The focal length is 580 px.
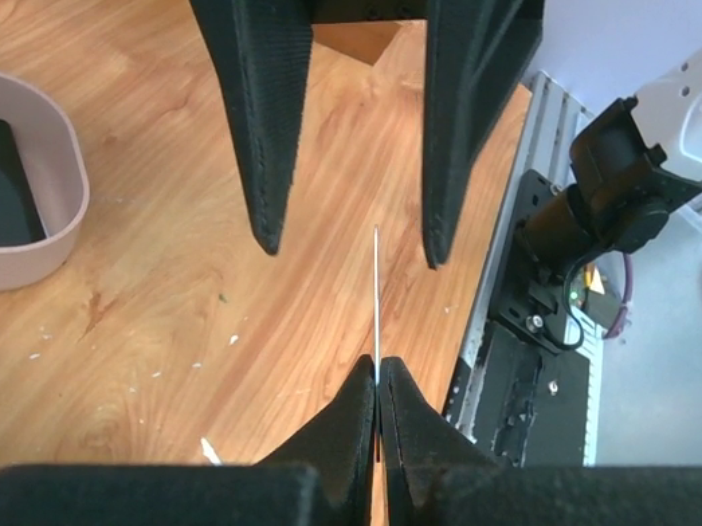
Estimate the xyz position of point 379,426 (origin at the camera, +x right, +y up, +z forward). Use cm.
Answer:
(0.5, -2.8, 9.8)

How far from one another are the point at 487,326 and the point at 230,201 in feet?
0.685

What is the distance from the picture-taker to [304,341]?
34.7cm

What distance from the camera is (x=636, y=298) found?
1.828 ft

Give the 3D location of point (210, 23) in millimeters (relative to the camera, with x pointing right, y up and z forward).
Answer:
(-30, 51, 128)

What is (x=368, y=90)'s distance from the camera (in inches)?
20.12

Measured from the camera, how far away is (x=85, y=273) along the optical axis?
304 millimetres

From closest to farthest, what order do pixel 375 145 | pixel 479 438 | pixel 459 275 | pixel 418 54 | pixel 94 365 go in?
pixel 94 365
pixel 479 438
pixel 459 275
pixel 375 145
pixel 418 54

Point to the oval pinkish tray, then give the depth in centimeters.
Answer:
(62, 191), 30.4 centimeters

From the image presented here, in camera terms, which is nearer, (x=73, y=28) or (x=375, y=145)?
(x=73, y=28)

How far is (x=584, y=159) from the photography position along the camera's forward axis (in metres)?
0.421

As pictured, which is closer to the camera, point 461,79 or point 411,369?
point 461,79

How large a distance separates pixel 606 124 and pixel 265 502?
16.88 inches

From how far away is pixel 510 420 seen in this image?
15.48 inches

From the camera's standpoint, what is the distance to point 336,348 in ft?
1.166

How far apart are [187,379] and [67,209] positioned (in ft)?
0.338

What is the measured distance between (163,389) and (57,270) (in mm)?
80

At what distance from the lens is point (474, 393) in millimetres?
392

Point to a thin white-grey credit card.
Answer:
(377, 299)
